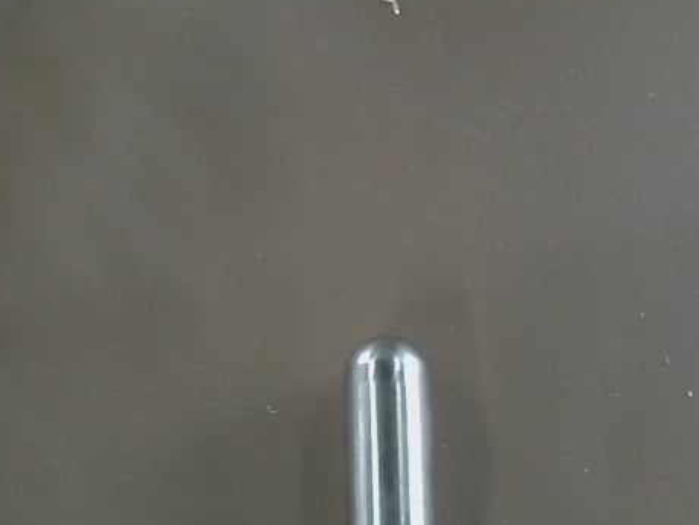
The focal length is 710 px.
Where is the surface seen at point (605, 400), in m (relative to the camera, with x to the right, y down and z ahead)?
(0.077, 0.041, 0.209)

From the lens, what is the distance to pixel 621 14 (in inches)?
9.20

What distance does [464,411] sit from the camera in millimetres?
212

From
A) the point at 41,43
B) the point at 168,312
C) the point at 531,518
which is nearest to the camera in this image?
the point at 531,518

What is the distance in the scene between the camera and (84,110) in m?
0.244

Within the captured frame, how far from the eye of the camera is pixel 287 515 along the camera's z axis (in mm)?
211

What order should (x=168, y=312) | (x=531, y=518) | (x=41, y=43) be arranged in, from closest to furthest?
(x=531, y=518) → (x=168, y=312) → (x=41, y=43)

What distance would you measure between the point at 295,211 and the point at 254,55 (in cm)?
5.6

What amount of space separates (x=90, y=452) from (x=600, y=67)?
0.203 metres

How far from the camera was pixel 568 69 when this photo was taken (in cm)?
23.1

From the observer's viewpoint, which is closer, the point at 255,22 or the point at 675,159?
the point at 675,159

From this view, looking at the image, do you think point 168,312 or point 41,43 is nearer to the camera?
point 168,312

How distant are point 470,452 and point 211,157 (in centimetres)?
12.5

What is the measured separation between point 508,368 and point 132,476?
0.120 m

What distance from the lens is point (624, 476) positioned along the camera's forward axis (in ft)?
0.668

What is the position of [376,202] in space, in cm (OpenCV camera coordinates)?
(0.9, -1.9, 22.8)

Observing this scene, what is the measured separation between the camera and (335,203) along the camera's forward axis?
23.0 cm

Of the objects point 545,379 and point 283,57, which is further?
point 283,57

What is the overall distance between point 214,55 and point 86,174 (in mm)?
58

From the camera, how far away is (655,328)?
0.695 feet

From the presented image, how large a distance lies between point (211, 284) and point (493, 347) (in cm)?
9.1

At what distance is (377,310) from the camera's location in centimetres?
22.1

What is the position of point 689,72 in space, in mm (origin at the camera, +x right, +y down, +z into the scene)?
(109, -61, 227)
